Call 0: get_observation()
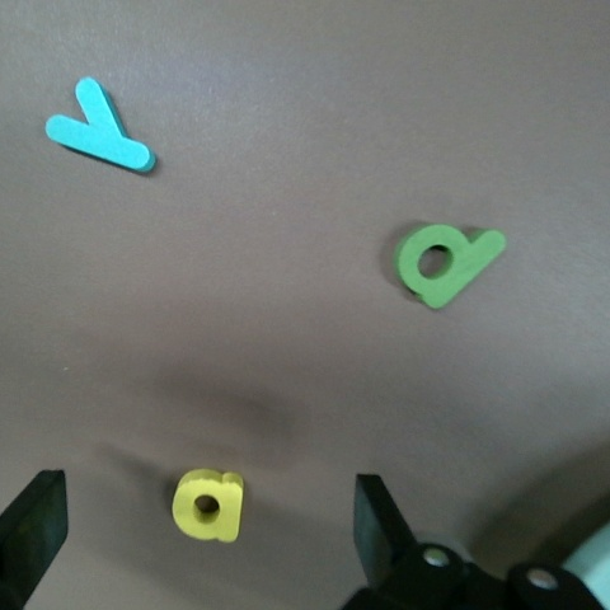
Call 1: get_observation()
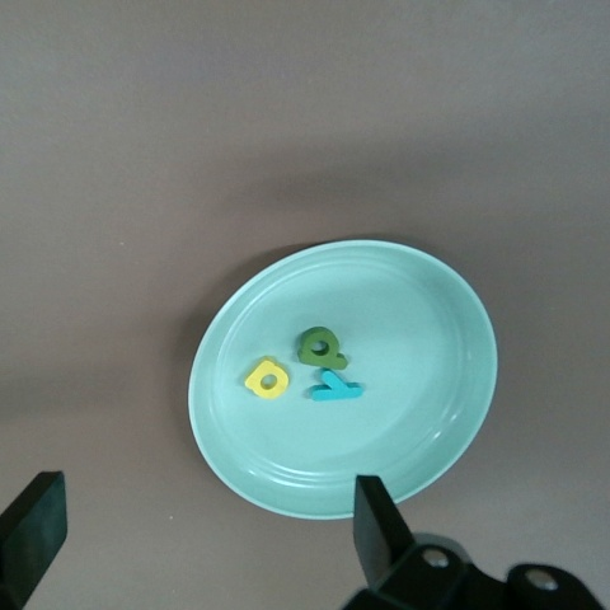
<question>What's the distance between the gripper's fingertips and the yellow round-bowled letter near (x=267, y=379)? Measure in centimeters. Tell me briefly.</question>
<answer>About 16.1 centimetres from the yellow round-bowled letter near (x=267, y=379).</answer>
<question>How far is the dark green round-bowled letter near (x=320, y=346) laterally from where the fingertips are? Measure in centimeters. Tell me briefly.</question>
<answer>Looks like 6.0 centimetres right.</answer>
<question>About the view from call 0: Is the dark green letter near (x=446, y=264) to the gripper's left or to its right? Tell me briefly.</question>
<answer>Right.</answer>
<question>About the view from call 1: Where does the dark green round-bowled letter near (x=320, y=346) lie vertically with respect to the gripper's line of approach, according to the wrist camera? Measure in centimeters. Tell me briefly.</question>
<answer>About 1.6 centimetres up.</answer>
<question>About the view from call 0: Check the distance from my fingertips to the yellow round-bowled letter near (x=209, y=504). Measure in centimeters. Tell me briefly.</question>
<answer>roughly 2.7 centimetres</answer>
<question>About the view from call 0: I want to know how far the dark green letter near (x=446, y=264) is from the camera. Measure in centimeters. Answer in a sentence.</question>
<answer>The depth is 16.2 centimetres.</answer>
